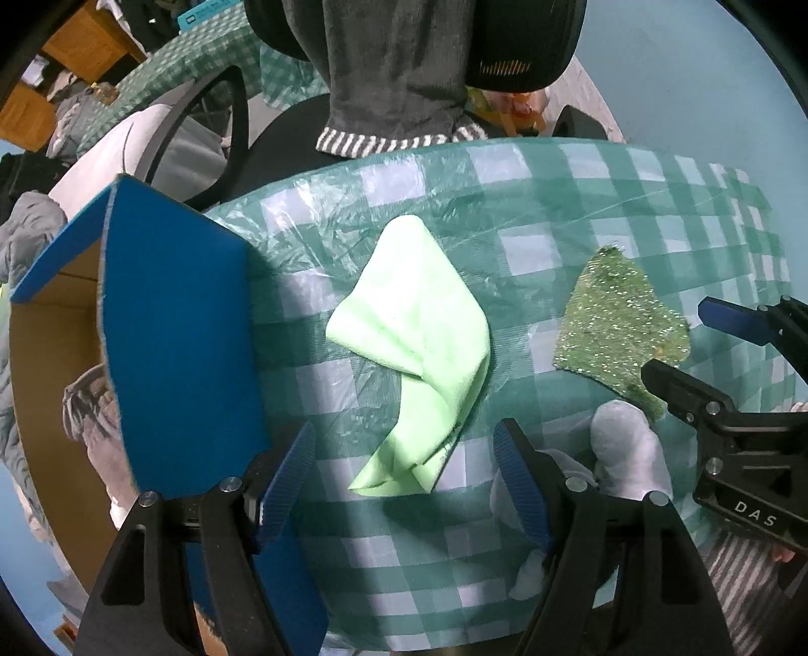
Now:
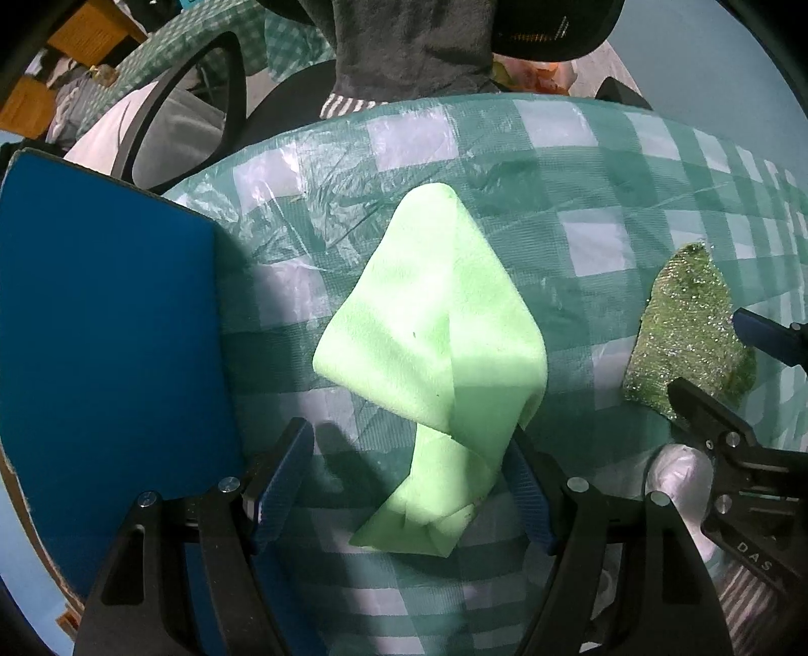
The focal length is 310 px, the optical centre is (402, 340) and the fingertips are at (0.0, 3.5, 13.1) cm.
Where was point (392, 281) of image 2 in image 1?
[379, 283]
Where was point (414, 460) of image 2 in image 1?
[399, 413]
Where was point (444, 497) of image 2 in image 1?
[421, 437]
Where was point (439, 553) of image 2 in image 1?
[423, 490]
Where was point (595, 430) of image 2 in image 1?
[538, 390]
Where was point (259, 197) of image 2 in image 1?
[283, 224]
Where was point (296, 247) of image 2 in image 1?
[312, 261]
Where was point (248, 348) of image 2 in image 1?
[273, 335]
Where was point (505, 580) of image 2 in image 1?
[480, 526]
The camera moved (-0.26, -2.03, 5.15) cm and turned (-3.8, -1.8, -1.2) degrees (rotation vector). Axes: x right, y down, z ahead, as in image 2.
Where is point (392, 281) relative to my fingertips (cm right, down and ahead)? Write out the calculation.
In image 1: (379, 283)
Lens distortion: small
Without the rotation = (379, 283) rotated by (3.8, 1.8, 1.2) degrees = (390, 261)
Shift in y = 261 - 281 = -20 px
Pixels from centre = 261 - 340 = -79 px
Depth = (focal length * move down - pixels from centre * move ahead) / shift = (310 * (-2.03) - (-79) * 5.15) / (-20) = (-629.3 - (-406.85)) / (-20) = -222.45 / (-20) = 11.1 cm
Right of the camera = (x - centre x) * depth / focal length = (392 - 402) * 11.1 / 310 = -0.4 cm
Down from the camera = (y - centre y) * depth / focal length = (281 - 340) * 11.1 / 310 = -2.1 cm
Offset = (right, down, depth) - fingertips = (-0.4, -2.1, 11.1) - (0.0, 3.5, 13.1) = (-0.4, -5.6, -2.0) cm
Would closing now pinch that exact spot? no
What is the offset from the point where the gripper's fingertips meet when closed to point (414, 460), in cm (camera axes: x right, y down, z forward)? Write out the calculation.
In image 1: (399, 413)
Lens distortion: too large to triangulate
Estimated depth ≈ 12.2 cm
Right of the camera ≈ 0.5 cm
Down from the camera ≈ 5.0 cm
Offset = (right, down, depth) - fingertips = (0.5, 5.0, 12.2) - (0.0, 3.5, 13.1) = (0.5, 1.5, -0.9) cm
Would closing now pinch that exact spot? maybe
